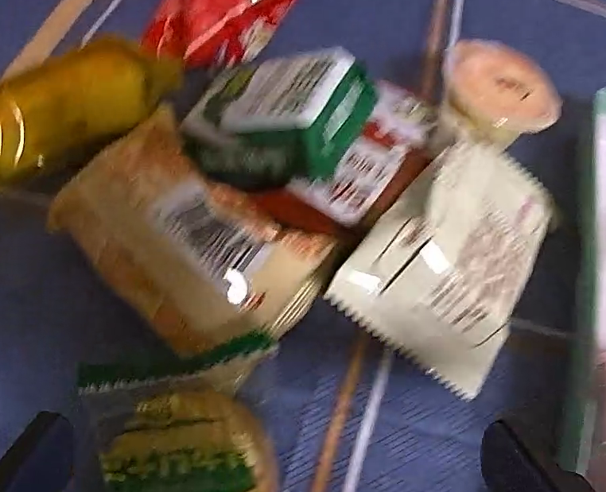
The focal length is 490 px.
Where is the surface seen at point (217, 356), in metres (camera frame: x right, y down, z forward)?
(-0.024, 0.031, 0.135)

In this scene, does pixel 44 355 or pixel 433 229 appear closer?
pixel 433 229

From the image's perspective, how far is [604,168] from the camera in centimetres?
18.6

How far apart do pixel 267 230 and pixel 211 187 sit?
26mm

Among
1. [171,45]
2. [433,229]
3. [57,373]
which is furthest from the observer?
[171,45]

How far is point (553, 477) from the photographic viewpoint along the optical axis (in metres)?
0.076

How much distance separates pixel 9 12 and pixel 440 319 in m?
0.338

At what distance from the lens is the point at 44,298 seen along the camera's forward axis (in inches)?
6.84

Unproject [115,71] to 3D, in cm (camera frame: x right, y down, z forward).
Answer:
(-7.2, -6.9, 17.3)

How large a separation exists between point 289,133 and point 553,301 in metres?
0.113

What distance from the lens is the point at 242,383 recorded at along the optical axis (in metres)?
0.157

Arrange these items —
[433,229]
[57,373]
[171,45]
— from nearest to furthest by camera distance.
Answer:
[433,229] < [57,373] < [171,45]

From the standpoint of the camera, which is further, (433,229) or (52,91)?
(52,91)

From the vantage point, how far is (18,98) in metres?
0.164

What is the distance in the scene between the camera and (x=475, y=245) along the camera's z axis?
0.146 metres

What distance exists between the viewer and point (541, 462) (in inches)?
3.18

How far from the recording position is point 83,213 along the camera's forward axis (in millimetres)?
157

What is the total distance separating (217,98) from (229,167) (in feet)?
0.088

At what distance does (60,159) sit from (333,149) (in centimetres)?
11.0

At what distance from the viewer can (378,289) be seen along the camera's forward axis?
0.466 ft

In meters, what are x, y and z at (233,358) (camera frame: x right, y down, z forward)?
(-0.019, 0.032, 0.134)

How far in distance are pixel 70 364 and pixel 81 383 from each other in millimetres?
25
